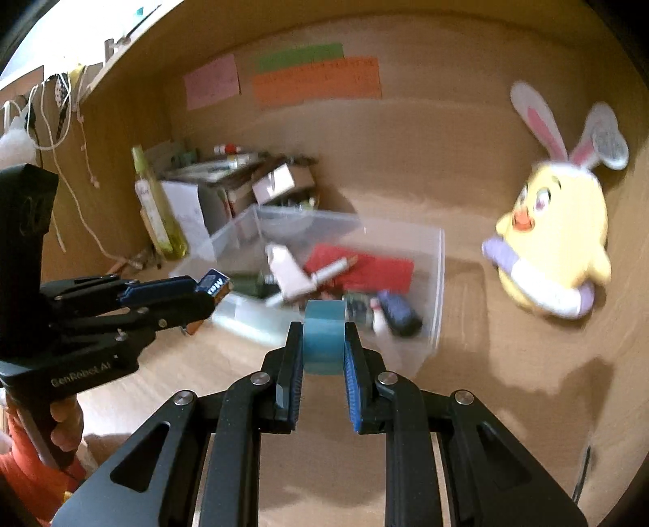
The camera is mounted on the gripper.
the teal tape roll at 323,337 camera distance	10 cm.
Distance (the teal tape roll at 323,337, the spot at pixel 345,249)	21 cm.
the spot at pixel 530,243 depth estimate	19 cm.
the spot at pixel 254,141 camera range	40 cm.
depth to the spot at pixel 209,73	33 cm.
